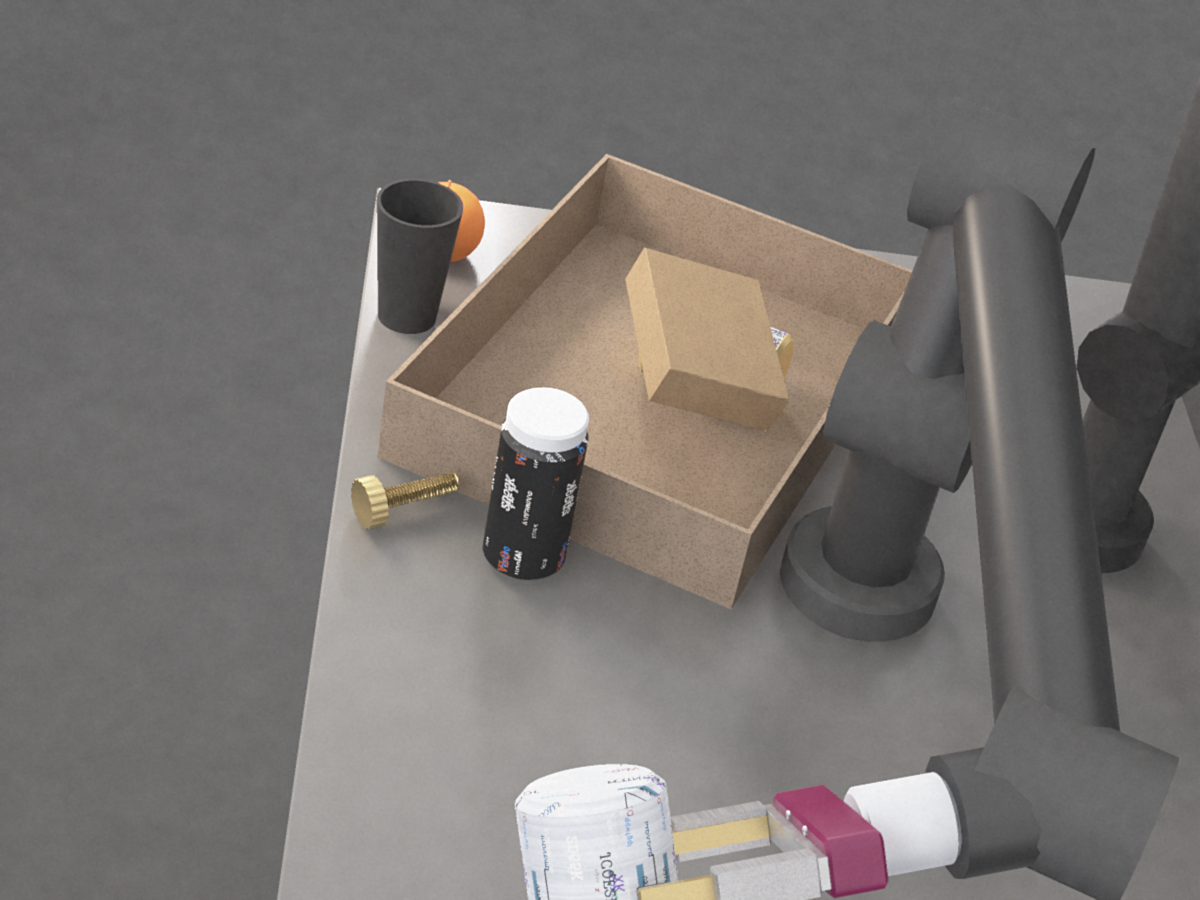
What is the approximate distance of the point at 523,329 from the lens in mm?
1806

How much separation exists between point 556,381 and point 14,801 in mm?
828

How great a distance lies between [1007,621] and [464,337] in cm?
61.7

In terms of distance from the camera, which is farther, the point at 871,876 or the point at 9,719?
the point at 9,719

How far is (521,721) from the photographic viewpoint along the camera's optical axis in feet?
4.811

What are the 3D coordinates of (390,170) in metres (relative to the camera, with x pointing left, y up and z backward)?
(0.314, 0.419, -3.208)

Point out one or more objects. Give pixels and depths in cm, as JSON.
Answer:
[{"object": "cup", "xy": [414, 251], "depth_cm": 171.9}, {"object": "bolt", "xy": [382, 499], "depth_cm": 157.0}]

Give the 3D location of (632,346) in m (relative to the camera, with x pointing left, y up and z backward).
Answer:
(-0.027, 0.088, -1.811)

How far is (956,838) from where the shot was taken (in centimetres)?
117.8

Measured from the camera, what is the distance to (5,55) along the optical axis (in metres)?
3.290

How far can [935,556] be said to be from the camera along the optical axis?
161.2 centimetres

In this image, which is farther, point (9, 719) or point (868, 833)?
point (9, 719)

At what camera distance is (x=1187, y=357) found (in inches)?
61.63

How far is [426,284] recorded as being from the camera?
1747mm

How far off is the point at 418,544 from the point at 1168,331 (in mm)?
569

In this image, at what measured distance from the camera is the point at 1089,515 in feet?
4.252

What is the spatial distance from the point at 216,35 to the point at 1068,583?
8.097 ft

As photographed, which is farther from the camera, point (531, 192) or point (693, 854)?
point (531, 192)
